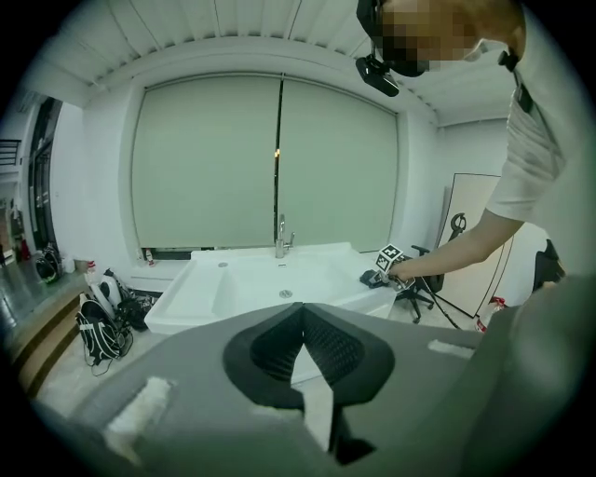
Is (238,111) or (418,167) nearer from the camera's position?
(238,111)

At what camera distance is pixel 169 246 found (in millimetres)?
1233

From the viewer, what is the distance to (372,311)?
56.5cm

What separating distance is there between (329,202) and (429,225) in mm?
1867

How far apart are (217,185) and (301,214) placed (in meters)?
0.91

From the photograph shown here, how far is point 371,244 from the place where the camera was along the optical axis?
1882 millimetres

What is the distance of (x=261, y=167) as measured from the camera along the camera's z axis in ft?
4.24

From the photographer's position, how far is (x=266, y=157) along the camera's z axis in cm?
128.1

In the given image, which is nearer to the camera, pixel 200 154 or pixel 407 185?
pixel 200 154

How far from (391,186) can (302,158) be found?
1.34m

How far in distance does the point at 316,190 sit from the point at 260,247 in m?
0.87

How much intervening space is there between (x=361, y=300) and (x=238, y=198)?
4.376ft

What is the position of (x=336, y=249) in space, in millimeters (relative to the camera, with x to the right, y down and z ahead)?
(253, 95, 929)

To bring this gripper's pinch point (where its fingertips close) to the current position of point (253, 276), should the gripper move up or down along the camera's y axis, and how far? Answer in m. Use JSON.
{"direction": "down", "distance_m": 0.147}

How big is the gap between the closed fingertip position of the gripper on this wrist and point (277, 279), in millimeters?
569

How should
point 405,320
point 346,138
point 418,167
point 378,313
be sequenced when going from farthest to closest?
1. point 418,167
2. point 346,138
3. point 405,320
4. point 378,313

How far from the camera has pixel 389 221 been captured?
1877 mm

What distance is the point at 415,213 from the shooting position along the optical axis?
5.654 feet

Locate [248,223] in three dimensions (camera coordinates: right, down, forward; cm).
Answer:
(-52.7, -12.4, 140.2)

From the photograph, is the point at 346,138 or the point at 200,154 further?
the point at 346,138

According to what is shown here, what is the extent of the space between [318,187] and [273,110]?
0.97m

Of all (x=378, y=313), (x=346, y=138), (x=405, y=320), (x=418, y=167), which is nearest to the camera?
(x=378, y=313)

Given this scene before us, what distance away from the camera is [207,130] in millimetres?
1058

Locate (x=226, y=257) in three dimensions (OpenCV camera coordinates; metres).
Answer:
(-0.414, 0.129, 0.748)

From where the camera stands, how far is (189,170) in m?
1.12

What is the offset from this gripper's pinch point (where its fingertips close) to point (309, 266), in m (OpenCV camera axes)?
(0.049, 0.120, 0.645)

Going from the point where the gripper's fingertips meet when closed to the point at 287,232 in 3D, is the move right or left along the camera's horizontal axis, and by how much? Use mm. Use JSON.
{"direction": "left", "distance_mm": 138}
